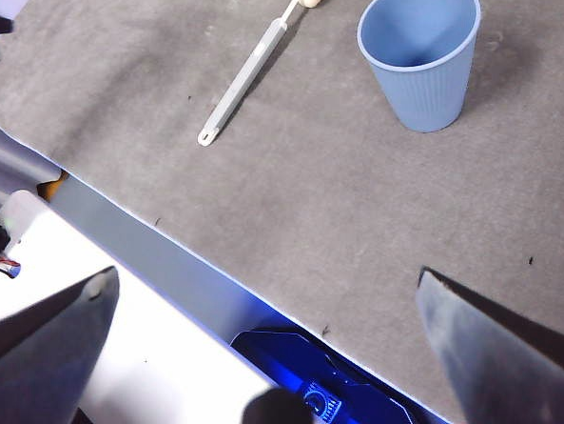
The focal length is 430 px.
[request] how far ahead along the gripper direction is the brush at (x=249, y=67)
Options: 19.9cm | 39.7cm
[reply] 39.7cm
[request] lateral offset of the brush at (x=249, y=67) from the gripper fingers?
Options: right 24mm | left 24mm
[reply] left 24mm
